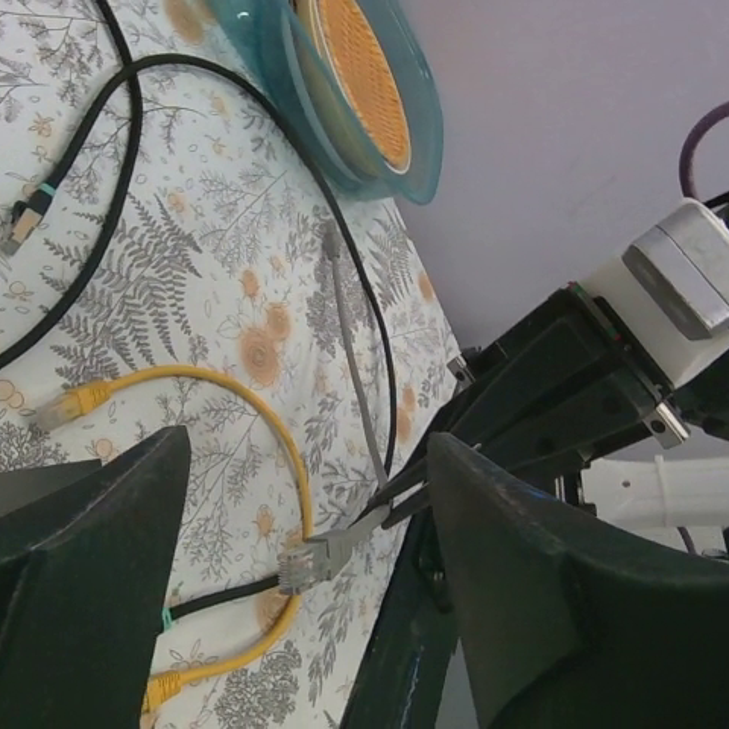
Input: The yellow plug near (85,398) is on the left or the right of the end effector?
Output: The answer is left.
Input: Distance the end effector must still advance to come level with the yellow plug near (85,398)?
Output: 9.5cm along the approach axis.
